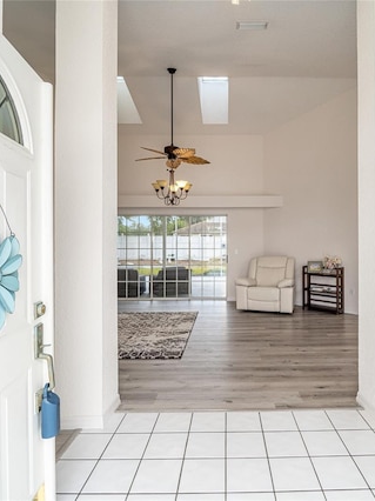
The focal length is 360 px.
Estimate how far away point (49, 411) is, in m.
1.39
